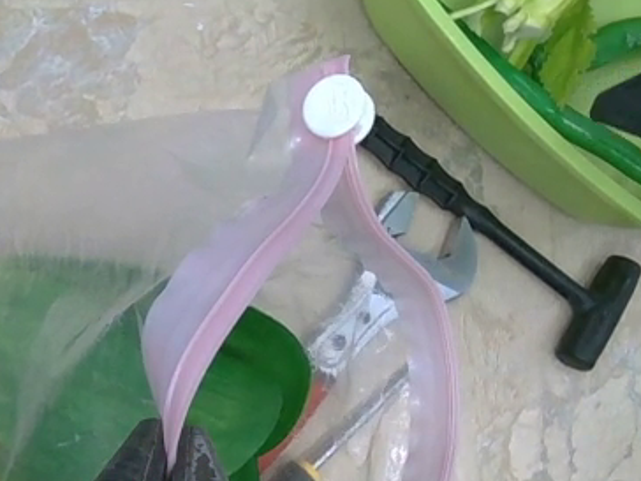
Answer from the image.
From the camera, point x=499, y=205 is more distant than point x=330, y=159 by 31 centimeters.
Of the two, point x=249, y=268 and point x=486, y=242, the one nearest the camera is point x=249, y=268.
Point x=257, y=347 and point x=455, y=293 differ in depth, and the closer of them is point x=257, y=347.
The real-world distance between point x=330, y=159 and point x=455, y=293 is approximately 29 centimeters.
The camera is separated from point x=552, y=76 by 45 centimeters.
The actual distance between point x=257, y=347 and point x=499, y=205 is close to 28 centimeters.
